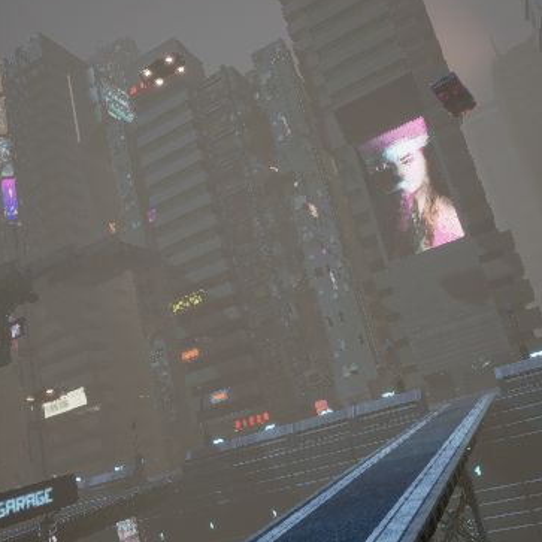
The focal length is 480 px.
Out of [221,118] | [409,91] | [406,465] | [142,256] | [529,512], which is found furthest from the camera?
[221,118]

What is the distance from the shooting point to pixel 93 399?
67.8 m

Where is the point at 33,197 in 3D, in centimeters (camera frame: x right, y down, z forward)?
(-3463, -1066, 7642)

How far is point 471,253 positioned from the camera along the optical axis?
46.5 meters

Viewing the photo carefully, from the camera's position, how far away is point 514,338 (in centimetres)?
4626

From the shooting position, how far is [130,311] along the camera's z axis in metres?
80.5

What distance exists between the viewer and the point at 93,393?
68.0m

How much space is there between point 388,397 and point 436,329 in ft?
39.5

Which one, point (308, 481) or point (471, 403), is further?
point (308, 481)

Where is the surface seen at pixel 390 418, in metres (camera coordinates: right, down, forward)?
(9.85, 12.11, 37.64)

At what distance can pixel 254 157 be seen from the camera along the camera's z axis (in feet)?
206

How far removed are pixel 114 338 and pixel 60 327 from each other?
7.30 meters

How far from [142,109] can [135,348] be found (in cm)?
3591

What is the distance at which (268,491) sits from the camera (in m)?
41.1

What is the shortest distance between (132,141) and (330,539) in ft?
232

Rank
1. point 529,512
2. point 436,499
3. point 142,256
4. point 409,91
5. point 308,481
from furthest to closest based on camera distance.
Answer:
point 142,256, point 409,91, point 308,481, point 529,512, point 436,499

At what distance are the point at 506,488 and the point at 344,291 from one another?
27.0 meters

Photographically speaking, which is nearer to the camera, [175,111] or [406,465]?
[406,465]

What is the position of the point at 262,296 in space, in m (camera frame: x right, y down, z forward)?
(-0.82, 3.21, 59.10)

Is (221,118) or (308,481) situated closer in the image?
(308,481)

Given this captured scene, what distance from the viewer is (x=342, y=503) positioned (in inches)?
509

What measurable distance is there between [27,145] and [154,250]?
1250 inches

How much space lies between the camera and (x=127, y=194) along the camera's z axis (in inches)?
2747
